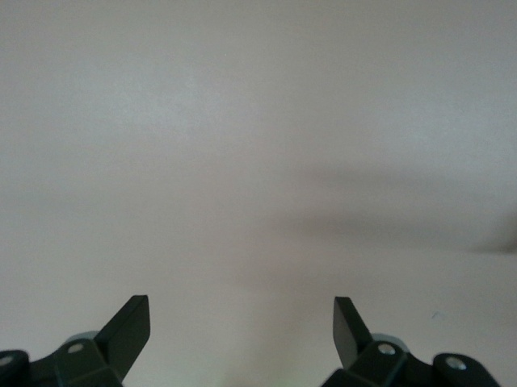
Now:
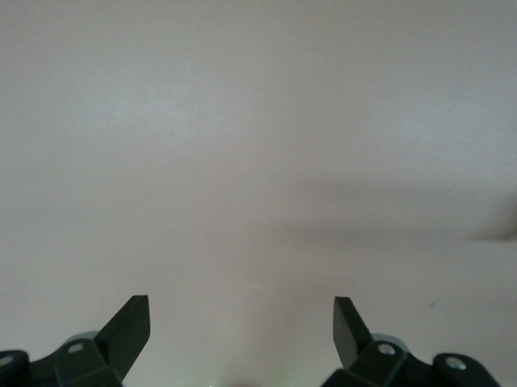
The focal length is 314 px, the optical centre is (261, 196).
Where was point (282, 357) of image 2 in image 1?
[281, 364]
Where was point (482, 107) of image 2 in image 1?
[489, 118]
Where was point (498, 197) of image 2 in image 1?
[503, 209]
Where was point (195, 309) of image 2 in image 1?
[195, 315]
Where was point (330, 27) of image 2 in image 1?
[336, 35]
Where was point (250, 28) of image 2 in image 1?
[254, 34]
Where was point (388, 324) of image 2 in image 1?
[388, 333]
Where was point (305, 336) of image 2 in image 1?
[305, 344]
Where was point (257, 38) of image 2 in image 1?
[261, 44]
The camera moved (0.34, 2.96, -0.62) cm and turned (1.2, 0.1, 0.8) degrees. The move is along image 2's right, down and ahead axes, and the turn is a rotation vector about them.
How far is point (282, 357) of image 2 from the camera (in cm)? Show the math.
In image 1: (281, 364)
Lens distortion: small
Without the rotation = (281, 364) rotated by (-1.2, -0.1, -0.8) degrees = (283, 372)
Disparity in y = 372 - 357 = 15 px
Pixels from centre = 372 - 196 = 176 px
Depth = (focal length × move down - pixels from centre × move ahead) / disparity = (314 × 2.96 - 176 × (-0.62)) / 15 = (929.44 - (-109.12)) / 15 = 1038.56 / 15 = 69.2 cm
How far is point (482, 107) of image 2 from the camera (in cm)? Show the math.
In image 1: (489, 118)
Lens distortion: small
Without the rotation = (489, 118) rotated by (-1.2, -0.1, -0.8) degrees = (486, 122)
Disparity in y = 122 - 107 = 15 px
Pixels from centre = 122 - 196 = -74 px
Depth = (focal length × move down - pixels from centre × move ahead) / disparity = (314 × 2.96 - (-74) × (-0.62)) / 15 = (929.44 - 45.88) / 15 = 883.56 / 15 = 58.9 cm
